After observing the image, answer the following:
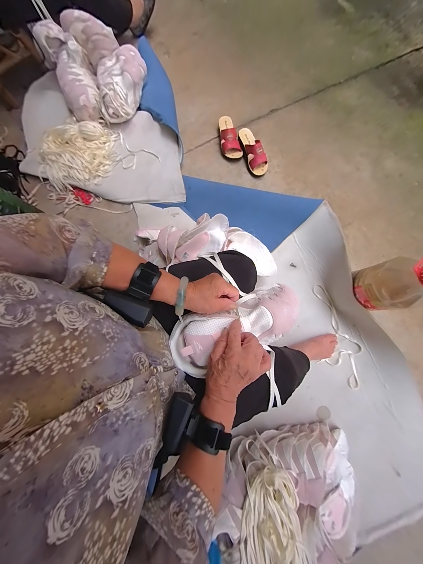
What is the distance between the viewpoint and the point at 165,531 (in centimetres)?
20.7

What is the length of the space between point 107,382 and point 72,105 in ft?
3.927

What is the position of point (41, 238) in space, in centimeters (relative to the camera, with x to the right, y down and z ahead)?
(-20.1, -5.1, 23.0)

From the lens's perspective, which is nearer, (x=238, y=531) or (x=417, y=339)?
(x=238, y=531)

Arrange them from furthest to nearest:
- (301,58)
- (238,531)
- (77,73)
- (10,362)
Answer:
(301,58)
(77,73)
(238,531)
(10,362)

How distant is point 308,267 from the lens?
2.609 feet

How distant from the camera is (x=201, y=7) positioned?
1.014 meters

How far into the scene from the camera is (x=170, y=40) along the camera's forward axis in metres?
1.008

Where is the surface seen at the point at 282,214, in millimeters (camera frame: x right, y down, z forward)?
(291, -278, 800)

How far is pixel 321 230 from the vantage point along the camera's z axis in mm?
776

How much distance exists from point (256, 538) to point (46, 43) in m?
1.925

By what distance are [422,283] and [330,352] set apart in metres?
0.364

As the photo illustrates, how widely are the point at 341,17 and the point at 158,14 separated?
98.0 centimetres

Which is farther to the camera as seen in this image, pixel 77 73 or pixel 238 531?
pixel 77 73

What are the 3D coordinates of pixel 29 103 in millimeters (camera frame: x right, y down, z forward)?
(-894, -880, 954)

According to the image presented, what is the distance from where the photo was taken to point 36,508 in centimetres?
13.8

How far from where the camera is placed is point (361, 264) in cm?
81.2

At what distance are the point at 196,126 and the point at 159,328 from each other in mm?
1014

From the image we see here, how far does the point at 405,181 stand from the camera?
86.6cm

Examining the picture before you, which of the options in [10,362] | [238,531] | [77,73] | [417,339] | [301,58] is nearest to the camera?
[10,362]

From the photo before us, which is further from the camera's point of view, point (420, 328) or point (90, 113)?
point (90, 113)

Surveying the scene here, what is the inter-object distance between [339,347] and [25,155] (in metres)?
1.656

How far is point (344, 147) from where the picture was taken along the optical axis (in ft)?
2.941
